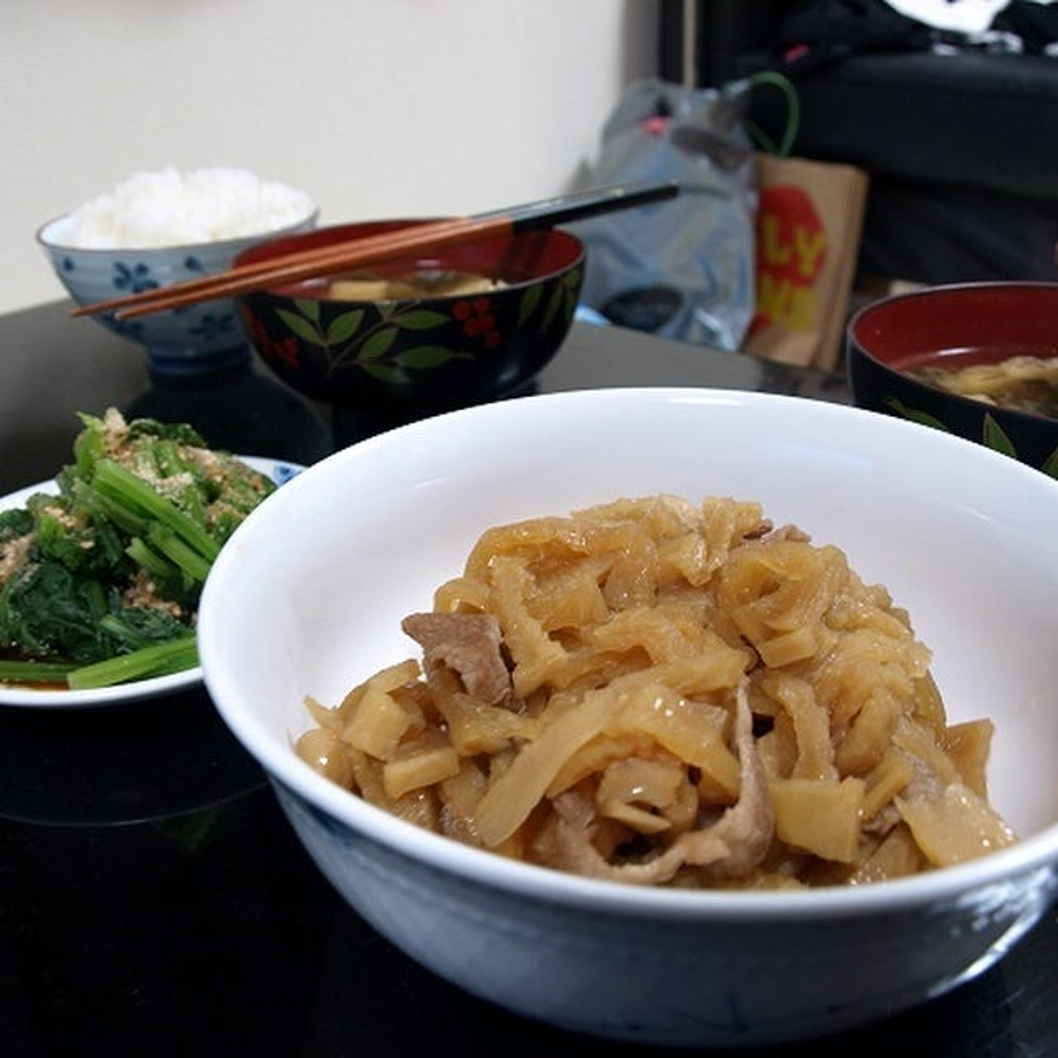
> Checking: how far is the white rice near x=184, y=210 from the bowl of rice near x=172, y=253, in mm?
Around 57 millimetres, point to point.
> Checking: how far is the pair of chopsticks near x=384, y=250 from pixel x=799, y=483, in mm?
Around 196 millimetres, point to point.
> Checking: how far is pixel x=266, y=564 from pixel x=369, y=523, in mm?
Around 41 millimetres, point to point.
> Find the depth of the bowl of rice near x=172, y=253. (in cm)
About 65.5 centimetres.
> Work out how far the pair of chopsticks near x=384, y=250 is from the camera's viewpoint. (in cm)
Around 59.8 centimetres.
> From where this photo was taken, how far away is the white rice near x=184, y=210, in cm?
That's 70.5 centimetres.
